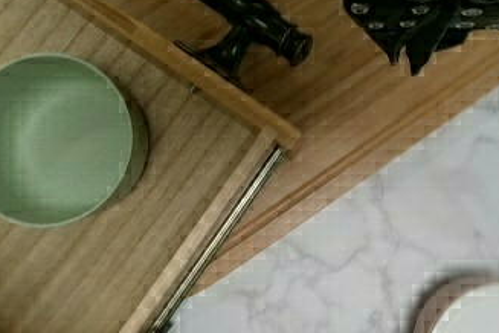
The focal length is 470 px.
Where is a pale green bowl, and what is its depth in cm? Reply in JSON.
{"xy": [66, 138], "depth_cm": 36.4}
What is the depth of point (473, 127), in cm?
40.6
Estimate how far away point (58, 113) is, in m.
0.365
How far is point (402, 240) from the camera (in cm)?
39.6
